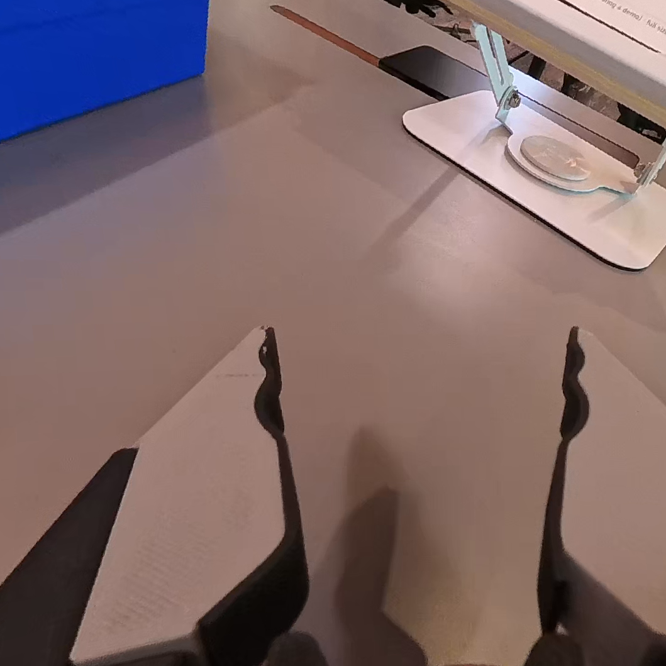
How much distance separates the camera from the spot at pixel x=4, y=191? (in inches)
11.1

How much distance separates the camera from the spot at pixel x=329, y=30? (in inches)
20.7

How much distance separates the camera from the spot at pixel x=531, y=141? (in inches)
16.3

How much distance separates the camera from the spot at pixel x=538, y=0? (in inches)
10.4

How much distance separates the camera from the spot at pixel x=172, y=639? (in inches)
2.4

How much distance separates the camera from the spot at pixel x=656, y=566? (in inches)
2.3

